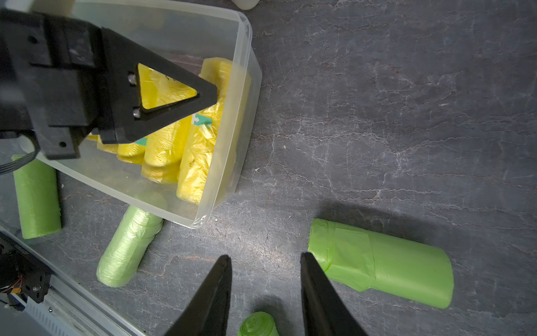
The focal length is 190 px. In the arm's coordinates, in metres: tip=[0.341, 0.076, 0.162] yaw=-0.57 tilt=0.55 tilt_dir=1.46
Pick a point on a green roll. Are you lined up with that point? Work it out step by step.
Green roll: at (383, 261)
Spot straight below the gripper: (296, 207)
Error right in the image ≈ 0.087 m
Error up in the image ≈ -0.036 m
Image right, in the arm's axes = (cos(yaw), sin(yaw)) = (cos(-0.57), sin(-0.57)) = (0.842, -0.540)
Image up, in the arm's axes = (-sin(yaw), cos(yaw)) = (0.540, 0.842)
Move = error right * image right + error up * image up = 0.087 * (0.842, -0.540) + (-0.036) * (0.540, 0.842) = (0.054, -0.077) m
New position = tip + move = (0.341, 0.076) + (0.054, -0.077) = (0.395, -0.001) m
Length of the move = sqrt(0.054^2 + (-0.077)^2) = 0.094 m
Lined up (within 0.02 m)? 0.094 >= 0.02, so no
